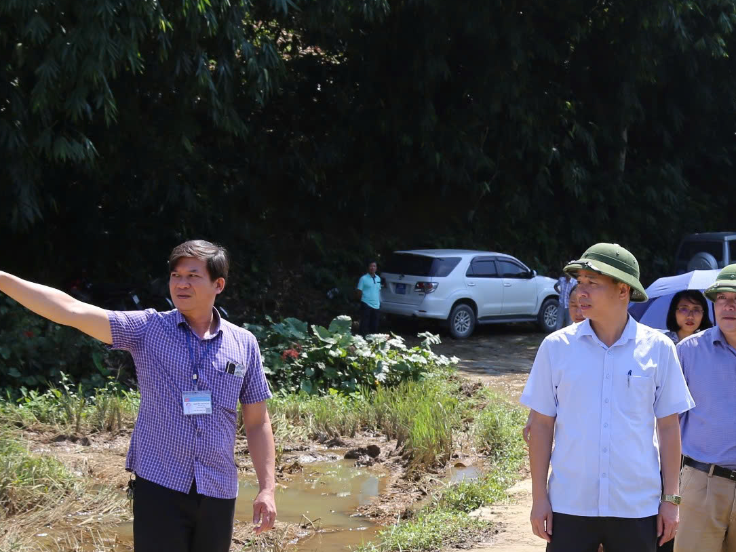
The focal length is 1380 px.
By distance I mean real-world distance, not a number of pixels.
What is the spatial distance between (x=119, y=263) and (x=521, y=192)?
8029mm

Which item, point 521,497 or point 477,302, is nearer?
point 521,497

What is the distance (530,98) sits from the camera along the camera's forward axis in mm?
25480

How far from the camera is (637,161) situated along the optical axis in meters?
29.1

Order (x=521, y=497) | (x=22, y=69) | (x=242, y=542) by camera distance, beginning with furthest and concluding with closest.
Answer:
1. (x=22, y=69)
2. (x=521, y=497)
3. (x=242, y=542)

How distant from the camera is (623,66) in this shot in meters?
26.2

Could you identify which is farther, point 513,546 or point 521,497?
point 521,497

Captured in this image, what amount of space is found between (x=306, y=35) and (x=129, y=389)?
34.9ft

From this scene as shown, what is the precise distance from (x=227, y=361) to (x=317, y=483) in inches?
271

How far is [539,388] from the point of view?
5.05 m

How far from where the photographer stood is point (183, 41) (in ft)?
56.0

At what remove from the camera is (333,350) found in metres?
16.8

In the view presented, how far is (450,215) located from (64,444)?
15.5 m

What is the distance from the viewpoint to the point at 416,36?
25246 mm

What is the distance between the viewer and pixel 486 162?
25240 mm

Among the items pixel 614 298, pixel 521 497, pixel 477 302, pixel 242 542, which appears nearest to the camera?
pixel 614 298

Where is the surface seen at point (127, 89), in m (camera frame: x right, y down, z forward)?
(-3.10, -2.41, 18.69)

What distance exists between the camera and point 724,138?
30133 mm

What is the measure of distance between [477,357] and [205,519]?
15.7 metres

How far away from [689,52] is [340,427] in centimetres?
1586

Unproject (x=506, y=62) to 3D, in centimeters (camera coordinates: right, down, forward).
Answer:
(247, -379, 2483)

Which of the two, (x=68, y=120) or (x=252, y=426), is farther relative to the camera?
(x=68, y=120)

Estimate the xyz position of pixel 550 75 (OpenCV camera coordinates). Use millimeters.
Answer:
(3511, -3836, 26722)
